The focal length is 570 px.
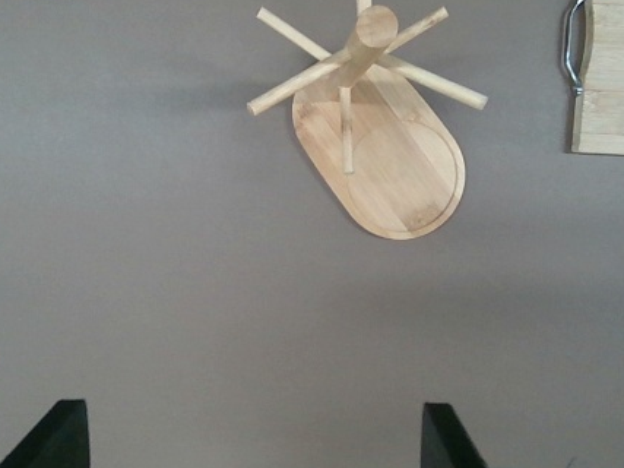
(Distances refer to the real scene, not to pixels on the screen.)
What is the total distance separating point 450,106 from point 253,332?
33.1 centimetres

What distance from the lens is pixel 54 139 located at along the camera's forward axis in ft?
1.979

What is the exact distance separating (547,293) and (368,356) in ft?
0.697

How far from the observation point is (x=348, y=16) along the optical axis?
60.3 centimetres

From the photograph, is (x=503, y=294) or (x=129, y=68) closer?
(x=129, y=68)

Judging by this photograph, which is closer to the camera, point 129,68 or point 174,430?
point 129,68

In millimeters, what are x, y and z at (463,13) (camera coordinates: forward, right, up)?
(607, 163, 236)

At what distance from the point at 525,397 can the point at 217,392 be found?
35.3 centimetres

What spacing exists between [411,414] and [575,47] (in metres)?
0.443

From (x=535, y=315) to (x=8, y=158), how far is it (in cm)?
61.2

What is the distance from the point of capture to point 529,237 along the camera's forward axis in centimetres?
63.9

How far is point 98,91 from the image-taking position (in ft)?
1.966

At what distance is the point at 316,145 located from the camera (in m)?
0.606

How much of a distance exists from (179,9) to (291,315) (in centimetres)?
35.4

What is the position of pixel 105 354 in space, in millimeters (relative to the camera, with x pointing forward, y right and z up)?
(634, -233, -136)

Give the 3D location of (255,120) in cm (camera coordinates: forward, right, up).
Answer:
(61.1, -6.2, 12.3)

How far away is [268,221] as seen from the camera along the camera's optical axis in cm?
62.4

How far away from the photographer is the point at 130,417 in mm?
644

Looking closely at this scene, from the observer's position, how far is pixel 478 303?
64.5cm

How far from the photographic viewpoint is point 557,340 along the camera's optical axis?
25.77 inches

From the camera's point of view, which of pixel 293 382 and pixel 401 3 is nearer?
pixel 401 3
